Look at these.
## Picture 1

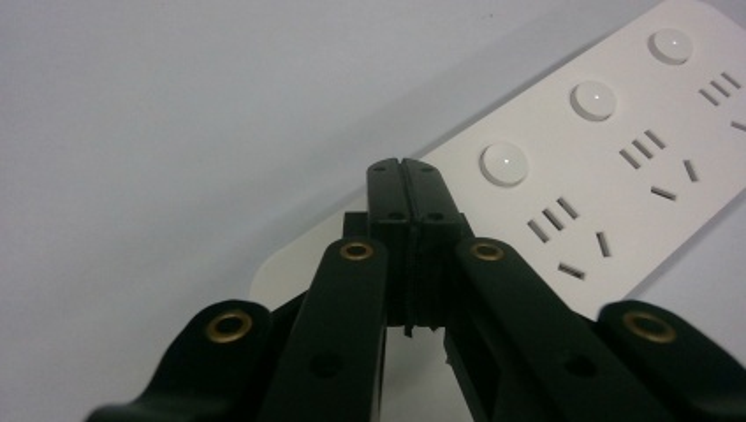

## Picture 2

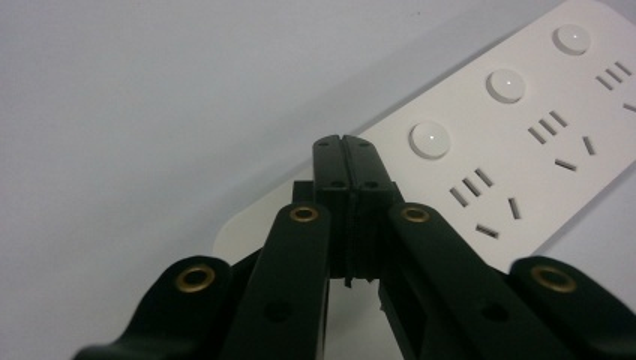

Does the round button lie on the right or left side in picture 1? right
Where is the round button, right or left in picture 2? right
